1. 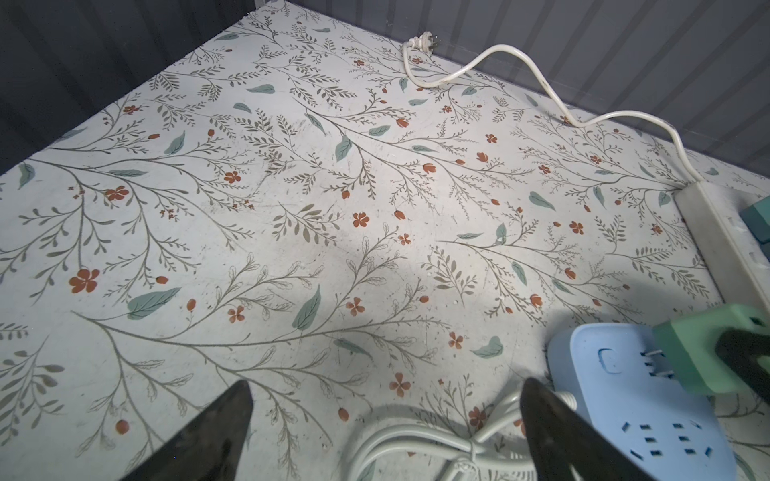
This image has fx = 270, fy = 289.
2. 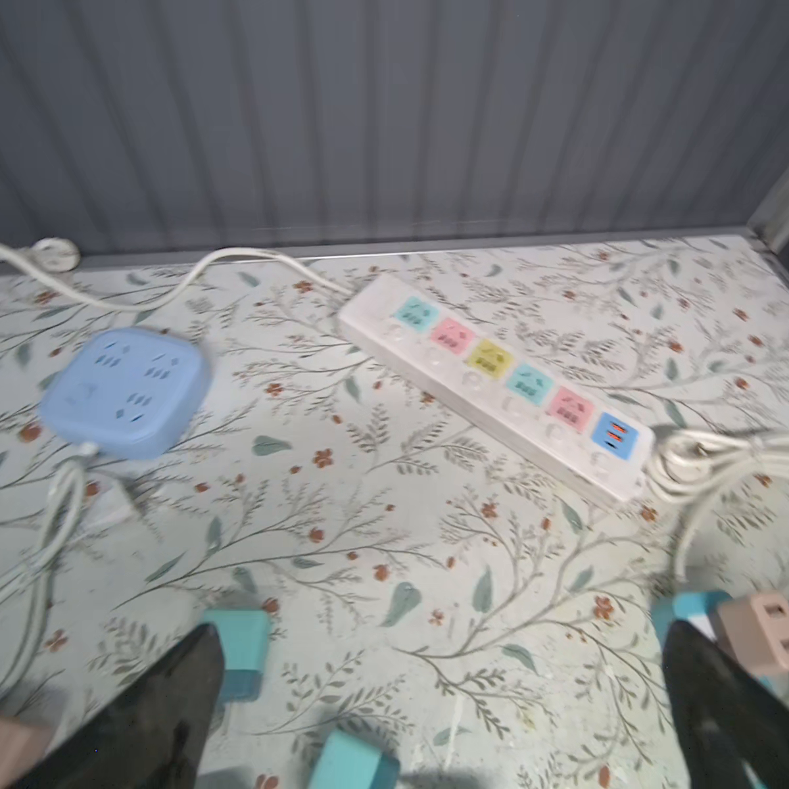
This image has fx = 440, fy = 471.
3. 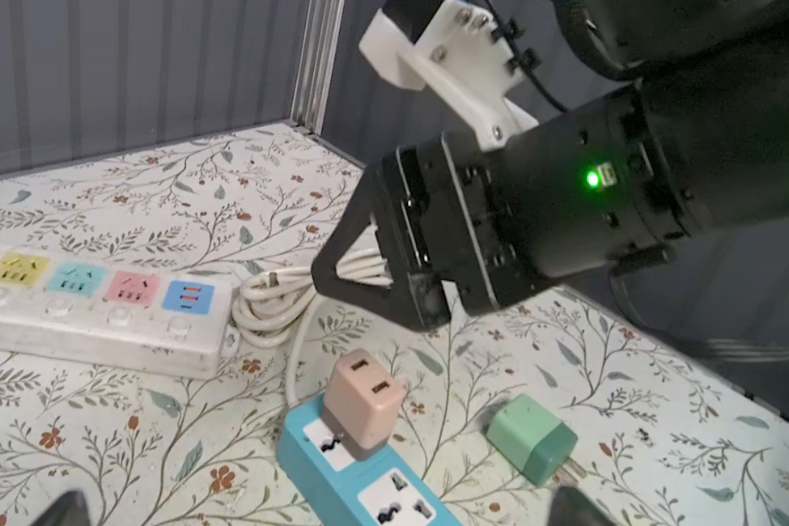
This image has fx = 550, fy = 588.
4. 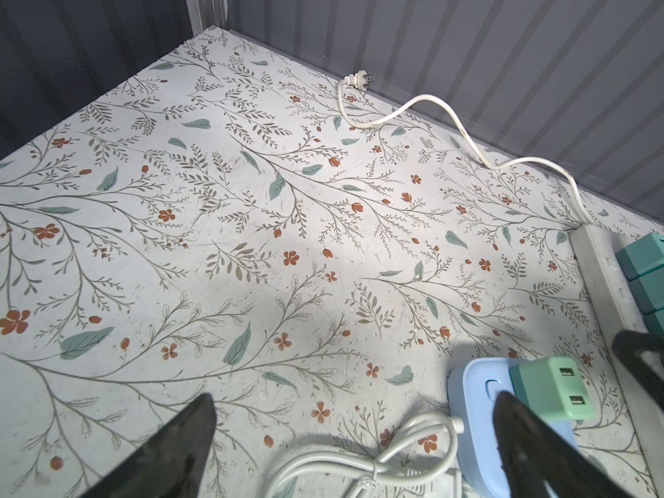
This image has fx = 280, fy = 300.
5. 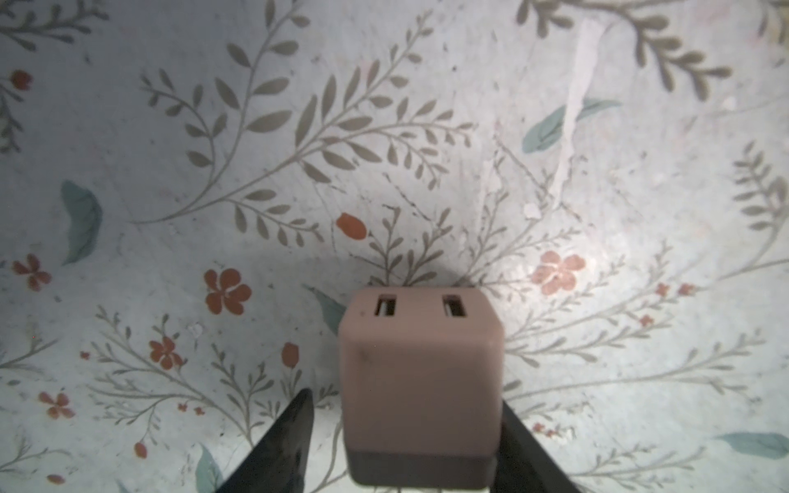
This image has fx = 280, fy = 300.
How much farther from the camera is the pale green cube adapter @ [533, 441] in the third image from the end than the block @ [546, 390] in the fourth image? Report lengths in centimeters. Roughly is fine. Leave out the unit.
15
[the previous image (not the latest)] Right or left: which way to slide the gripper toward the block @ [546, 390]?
right
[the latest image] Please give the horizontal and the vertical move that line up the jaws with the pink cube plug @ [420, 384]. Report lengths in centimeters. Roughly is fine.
1 to the right, 3 up
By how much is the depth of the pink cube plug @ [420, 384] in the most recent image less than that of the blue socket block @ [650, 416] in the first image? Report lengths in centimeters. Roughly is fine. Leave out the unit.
12
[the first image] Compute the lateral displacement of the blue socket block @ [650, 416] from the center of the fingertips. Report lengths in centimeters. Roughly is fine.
18 to the right
